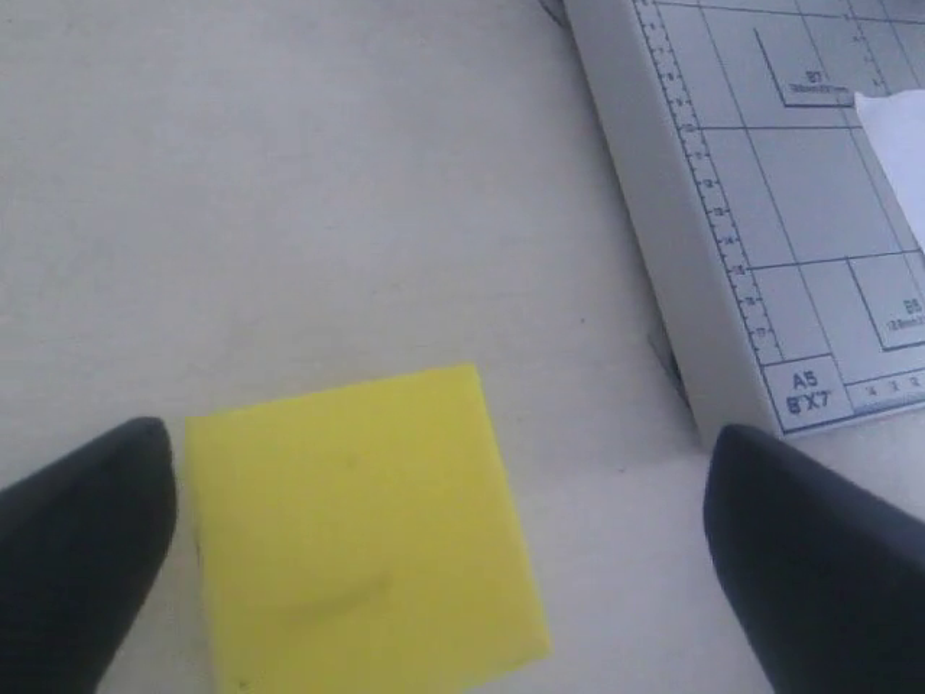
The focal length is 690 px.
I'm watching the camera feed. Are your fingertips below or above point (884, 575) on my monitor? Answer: above
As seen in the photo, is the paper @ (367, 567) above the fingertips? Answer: no
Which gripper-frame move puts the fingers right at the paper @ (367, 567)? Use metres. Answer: 0.015 metres left / 0.021 metres down / 0.002 metres forward
